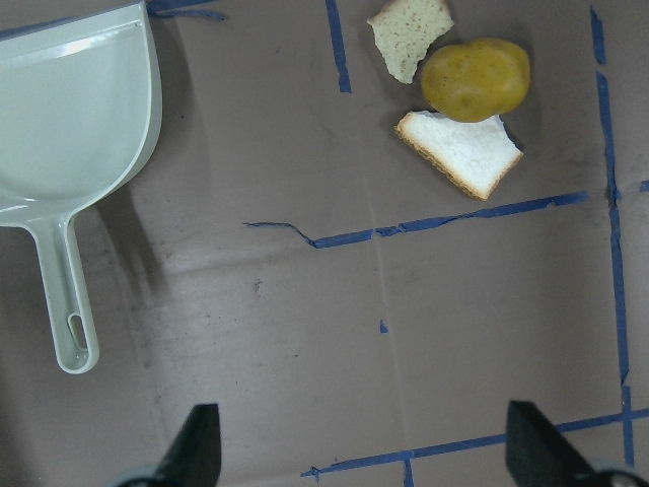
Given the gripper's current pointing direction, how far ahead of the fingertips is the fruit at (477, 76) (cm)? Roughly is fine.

24 centimeters

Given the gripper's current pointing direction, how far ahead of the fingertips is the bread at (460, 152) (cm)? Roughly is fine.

29 centimeters

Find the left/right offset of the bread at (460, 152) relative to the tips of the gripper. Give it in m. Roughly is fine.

right by 0.11 meters

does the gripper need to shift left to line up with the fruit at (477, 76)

no

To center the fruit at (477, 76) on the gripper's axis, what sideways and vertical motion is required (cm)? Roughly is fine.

right by 11 centimeters, then up by 17 centimeters

